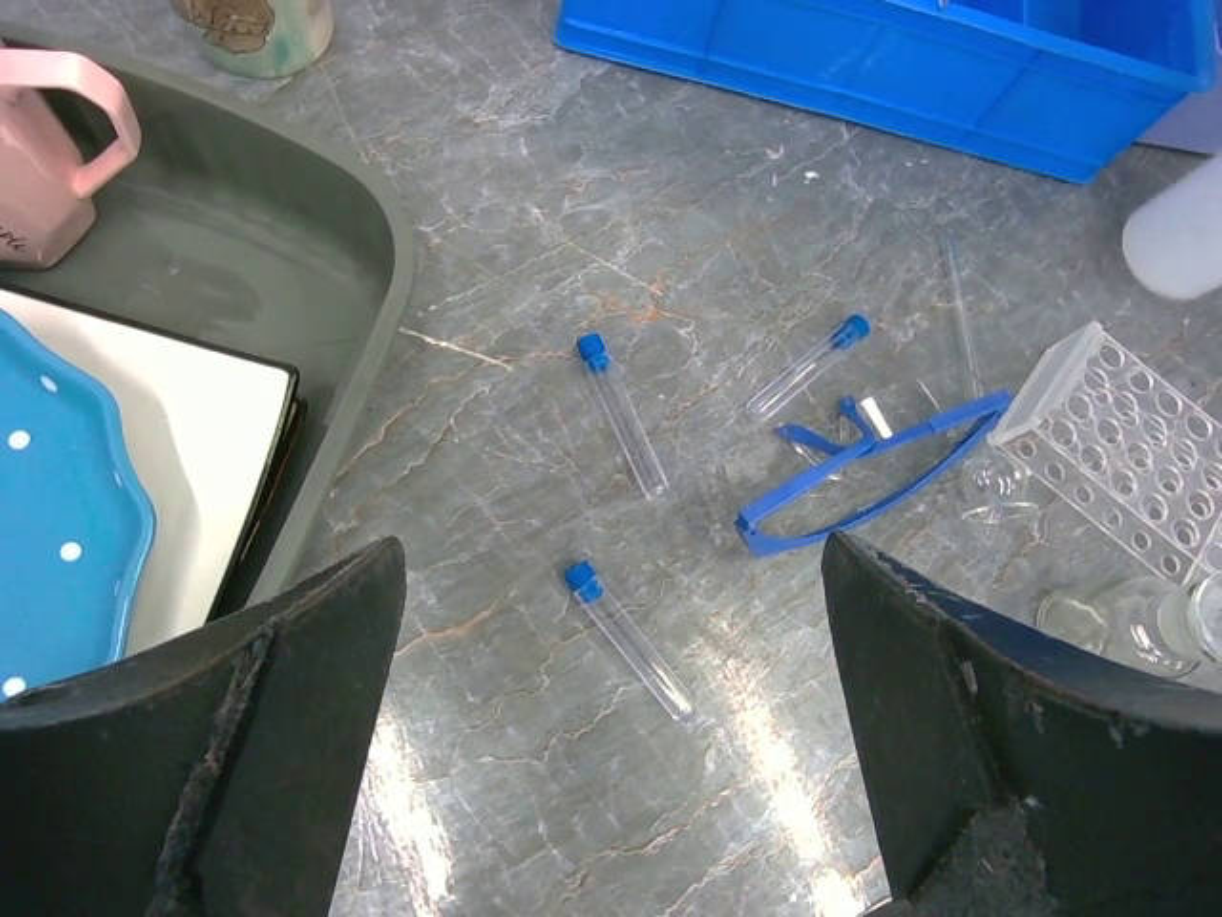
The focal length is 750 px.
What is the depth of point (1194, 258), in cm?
38.9
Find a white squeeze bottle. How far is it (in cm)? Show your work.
Pixel: (1173, 234)
Edge pixels: (1172, 186), (1172, 298)
Apparent size = 298 - 186 = 112 px
True size ≈ 6.3 cm
Depth = focal length * true size / apparent size = 750 * 6.3 / 112 = 42.2 cm
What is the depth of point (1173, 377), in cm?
42.8
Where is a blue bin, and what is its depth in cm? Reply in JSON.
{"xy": [1045, 86], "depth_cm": 39.6}
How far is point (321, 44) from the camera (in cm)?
39.6
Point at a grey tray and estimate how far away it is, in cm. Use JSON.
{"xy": [249, 237], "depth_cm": 36.4}
